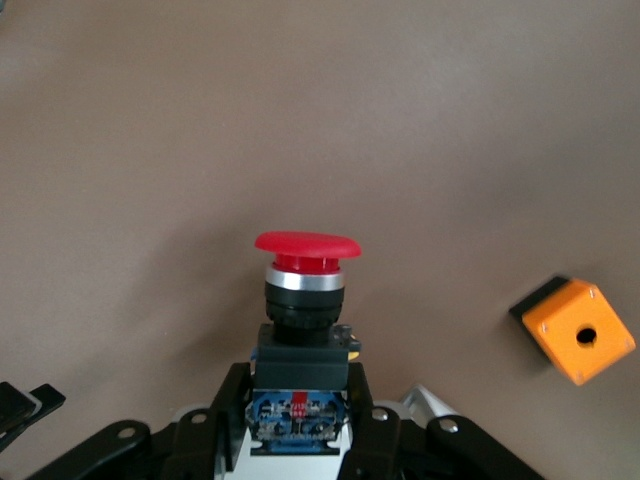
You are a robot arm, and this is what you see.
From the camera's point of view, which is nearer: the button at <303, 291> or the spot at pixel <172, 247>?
The button at <303, 291>.
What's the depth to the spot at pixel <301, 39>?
16.2 in.
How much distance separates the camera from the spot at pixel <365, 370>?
18.0 in.
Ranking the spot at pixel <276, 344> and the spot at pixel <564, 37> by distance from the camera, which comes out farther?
The spot at pixel <564, 37>.
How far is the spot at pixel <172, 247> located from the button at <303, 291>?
13.8 in.
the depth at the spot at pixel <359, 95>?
16.5 in.
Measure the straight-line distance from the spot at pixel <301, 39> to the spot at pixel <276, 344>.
14.8 in.
